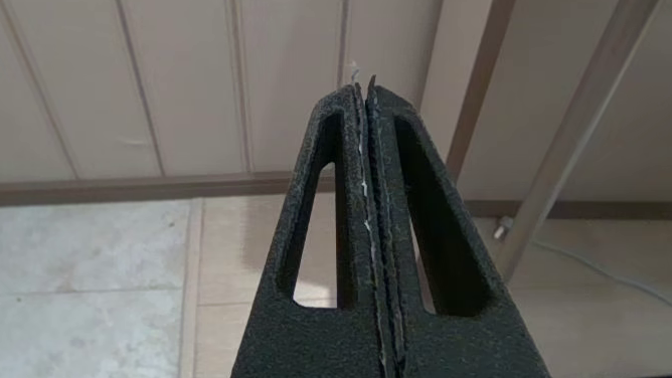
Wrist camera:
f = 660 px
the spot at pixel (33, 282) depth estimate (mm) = 933
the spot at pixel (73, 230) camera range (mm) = 974
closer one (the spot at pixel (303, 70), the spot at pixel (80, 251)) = spot at pixel (303, 70)
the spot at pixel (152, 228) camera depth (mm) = 972
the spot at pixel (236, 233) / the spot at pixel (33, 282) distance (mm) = 296
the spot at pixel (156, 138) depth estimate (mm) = 897
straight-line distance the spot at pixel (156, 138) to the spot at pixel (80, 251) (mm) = 212
